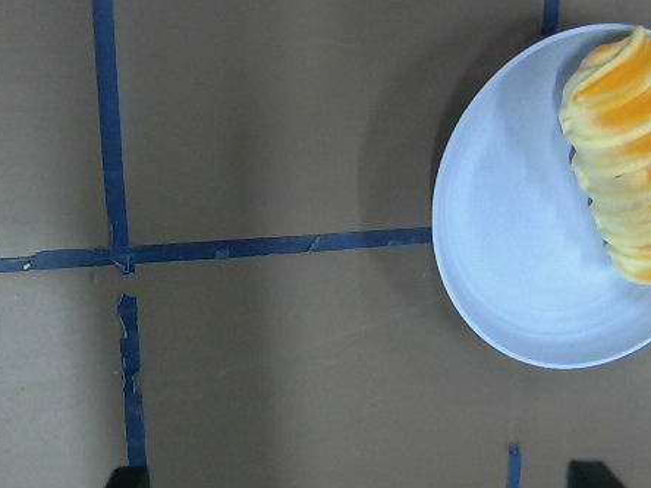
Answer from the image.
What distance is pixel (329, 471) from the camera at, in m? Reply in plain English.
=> Pixel (329, 471) sits about 0.423 metres away.
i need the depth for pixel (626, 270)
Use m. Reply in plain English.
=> Depth: 0.411 metres.
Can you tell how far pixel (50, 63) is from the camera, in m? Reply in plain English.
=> I'd say 0.326 metres.
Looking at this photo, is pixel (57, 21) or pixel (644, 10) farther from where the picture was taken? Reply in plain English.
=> It's pixel (644, 10).
